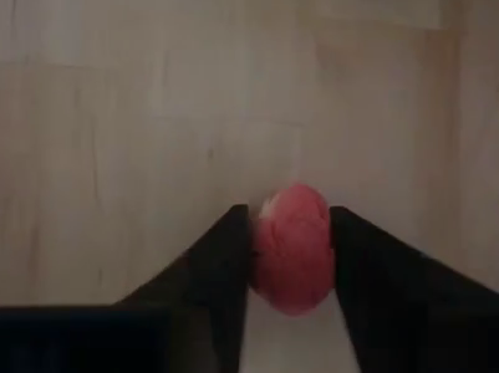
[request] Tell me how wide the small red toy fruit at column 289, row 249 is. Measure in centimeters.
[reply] Close to 1.8 centimeters.
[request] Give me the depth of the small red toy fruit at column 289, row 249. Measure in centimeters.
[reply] Depth: 9.2 centimeters.
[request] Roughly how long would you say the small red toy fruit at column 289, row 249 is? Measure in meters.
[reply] It's 0.031 meters long.
